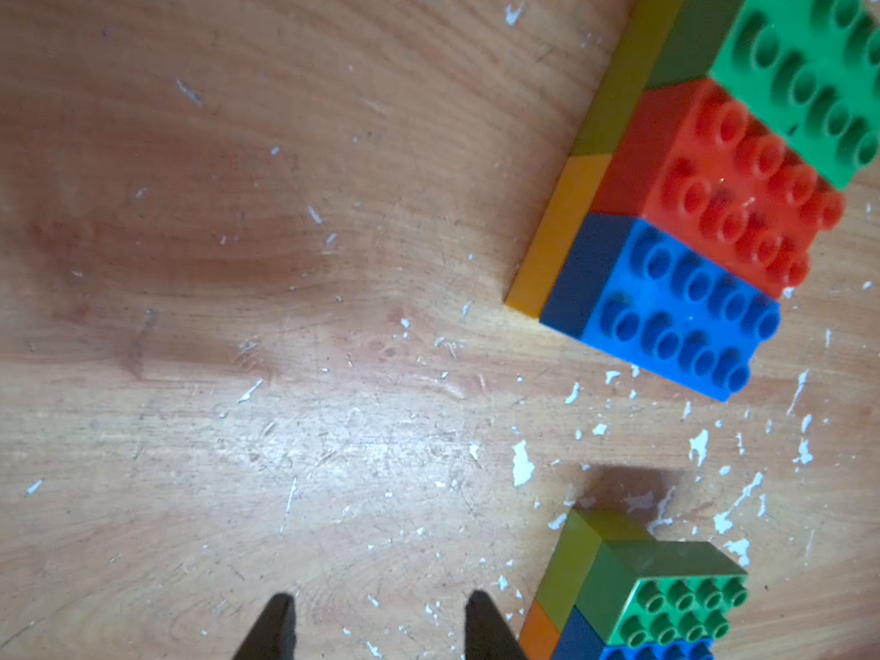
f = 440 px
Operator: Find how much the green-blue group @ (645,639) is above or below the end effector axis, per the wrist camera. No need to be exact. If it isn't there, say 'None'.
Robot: That's 3in down, gripper frame.
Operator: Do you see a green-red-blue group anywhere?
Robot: Yes.
